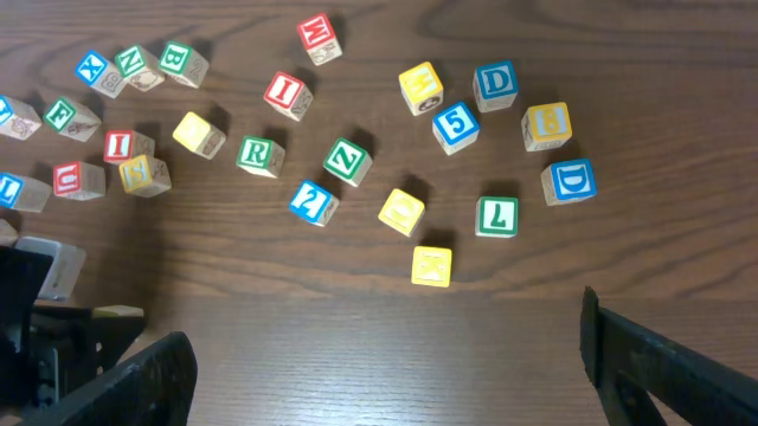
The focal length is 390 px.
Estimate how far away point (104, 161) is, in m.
0.406
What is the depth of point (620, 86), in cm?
33.8
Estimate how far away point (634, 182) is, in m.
0.326
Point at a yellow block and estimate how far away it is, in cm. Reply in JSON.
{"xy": [432, 259], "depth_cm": 31.1}
